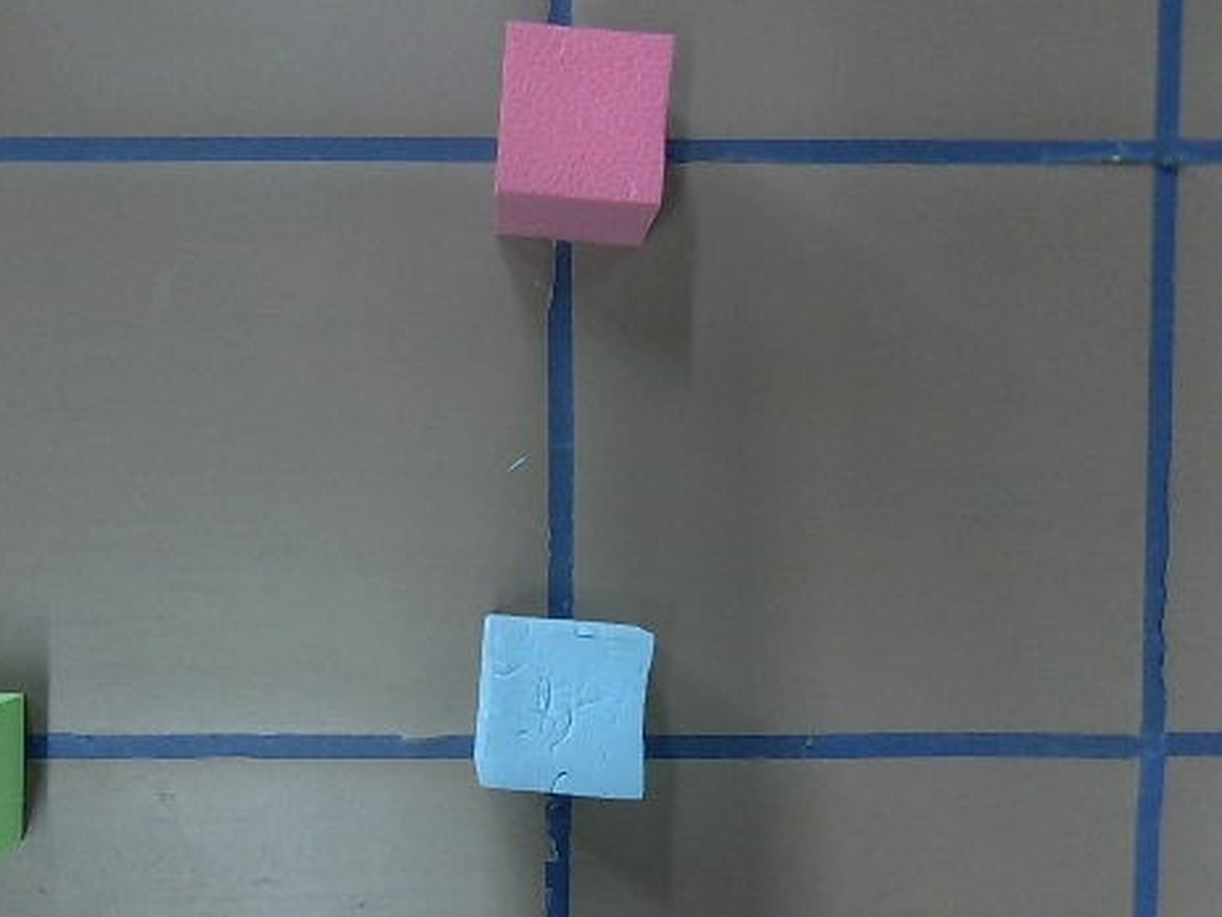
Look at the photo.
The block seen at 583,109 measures 2.3 inches across.
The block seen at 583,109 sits 16.8 inches from the camera.
